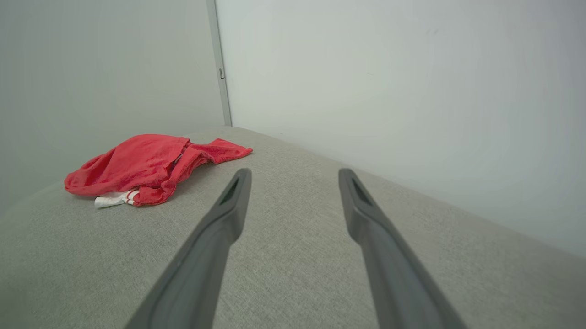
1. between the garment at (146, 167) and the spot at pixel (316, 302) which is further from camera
garment at (146, 167)
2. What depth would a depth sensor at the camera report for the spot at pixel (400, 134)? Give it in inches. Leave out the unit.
20.0
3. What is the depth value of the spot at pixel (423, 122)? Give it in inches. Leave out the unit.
18.5
